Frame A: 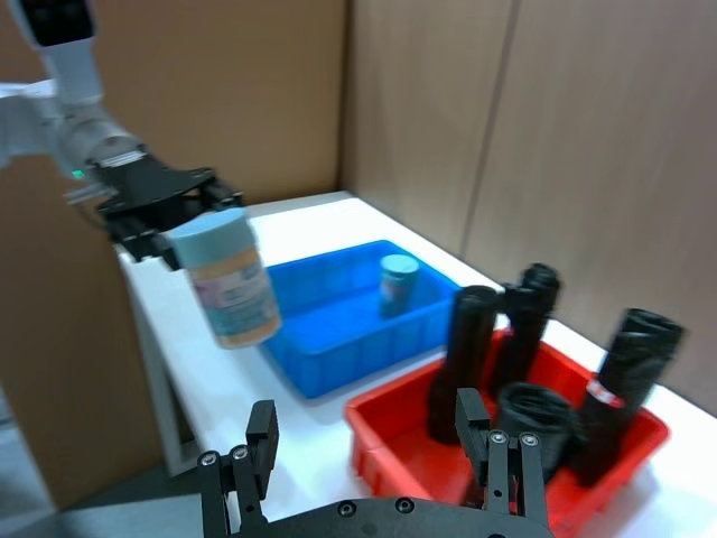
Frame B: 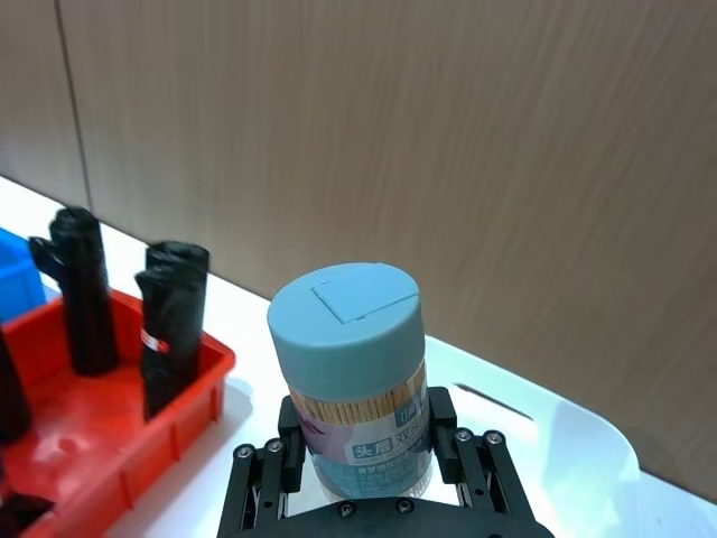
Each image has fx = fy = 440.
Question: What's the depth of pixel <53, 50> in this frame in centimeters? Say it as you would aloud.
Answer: Fifty-five centimetres.

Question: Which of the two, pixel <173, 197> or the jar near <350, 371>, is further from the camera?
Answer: Pixel <173, 197>.

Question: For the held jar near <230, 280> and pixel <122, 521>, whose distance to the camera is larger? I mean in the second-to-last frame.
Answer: Pixel <122, 521>.

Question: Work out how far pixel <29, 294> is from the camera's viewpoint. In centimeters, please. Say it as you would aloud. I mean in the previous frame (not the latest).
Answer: Seventy-three centimetres.

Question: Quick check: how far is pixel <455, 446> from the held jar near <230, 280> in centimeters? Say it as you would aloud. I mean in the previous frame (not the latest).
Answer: Twenty-nine centimetres.

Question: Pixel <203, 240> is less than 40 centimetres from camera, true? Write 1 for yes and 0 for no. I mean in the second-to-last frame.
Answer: 1

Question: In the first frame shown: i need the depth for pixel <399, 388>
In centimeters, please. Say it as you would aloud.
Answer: Forty centimetres.

